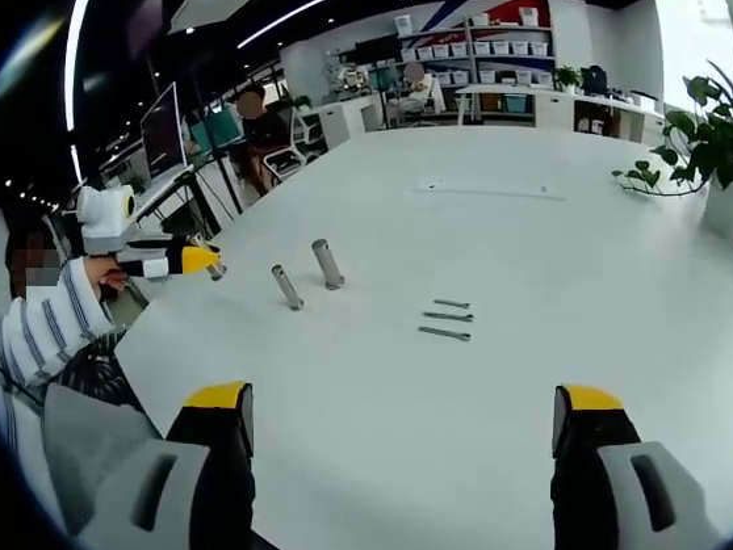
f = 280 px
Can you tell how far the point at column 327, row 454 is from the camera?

7.7 in

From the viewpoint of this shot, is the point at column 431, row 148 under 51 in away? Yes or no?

yes

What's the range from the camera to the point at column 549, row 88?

89.0 in

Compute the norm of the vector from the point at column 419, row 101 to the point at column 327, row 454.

170.6 in

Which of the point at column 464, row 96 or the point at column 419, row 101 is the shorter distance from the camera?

the point at column 464, row 96

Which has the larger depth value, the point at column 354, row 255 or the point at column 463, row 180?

the point at column 463, row 180

